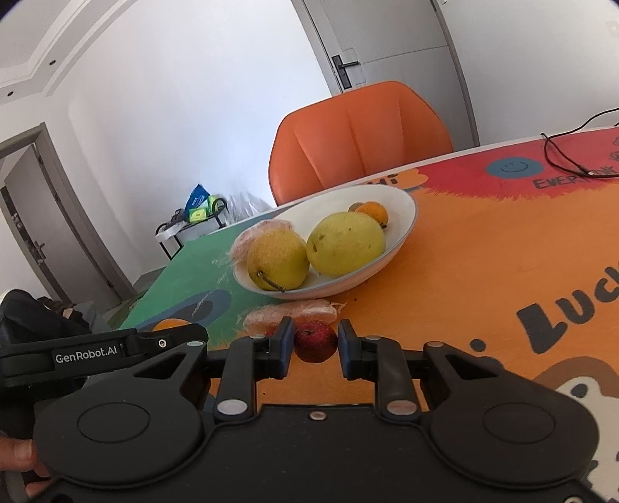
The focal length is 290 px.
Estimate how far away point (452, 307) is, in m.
0.199
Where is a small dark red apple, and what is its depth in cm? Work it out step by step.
Location: (314, 337)
Opposite edges: (315, 320), (315, 362)
Apparent size = 362 - 320 = 42 px
Real size ≈ 1.8 cm
Distance = focal length · real size / apparent size = 290 · 1.8 / 42 = 12.4 cm
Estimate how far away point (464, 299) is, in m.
0.201
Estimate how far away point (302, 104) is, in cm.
166.9
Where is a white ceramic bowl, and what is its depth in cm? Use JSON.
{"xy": [304, 215], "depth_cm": 38.0}
